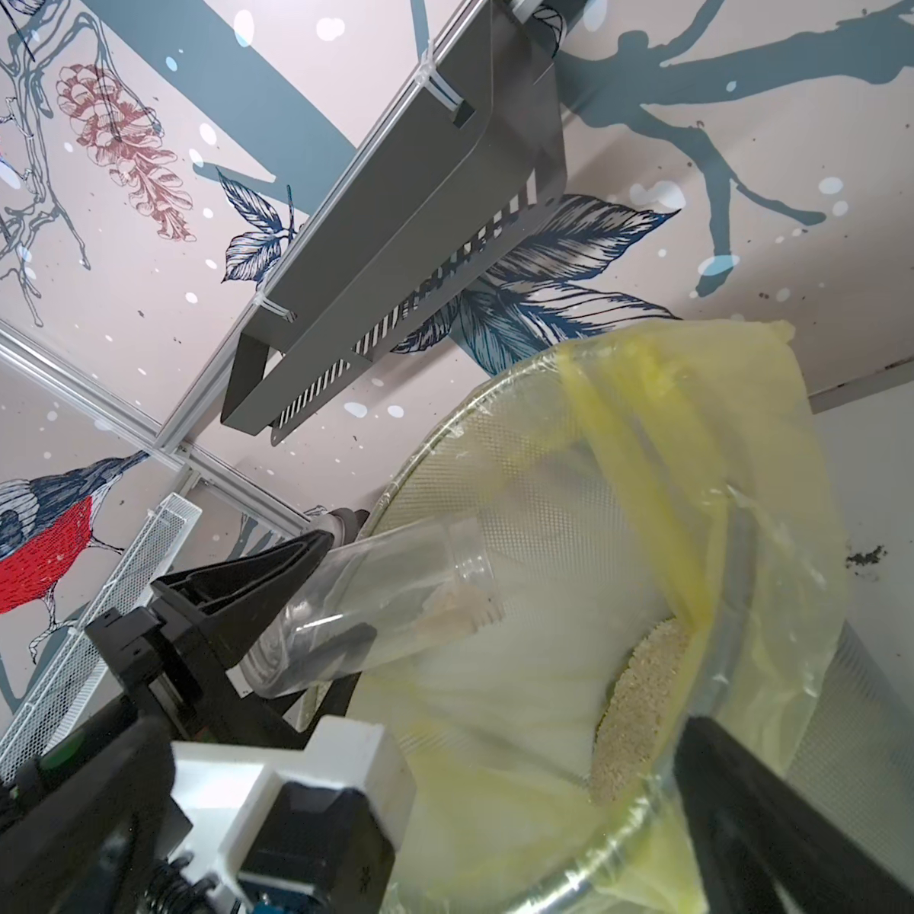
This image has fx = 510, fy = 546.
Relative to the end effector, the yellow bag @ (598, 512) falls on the right.
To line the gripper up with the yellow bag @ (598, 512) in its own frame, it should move 4.8 inches right and 4.5 inches down.
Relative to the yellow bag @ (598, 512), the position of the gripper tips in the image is lower.
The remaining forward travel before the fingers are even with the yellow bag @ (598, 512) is 9.9 inches.
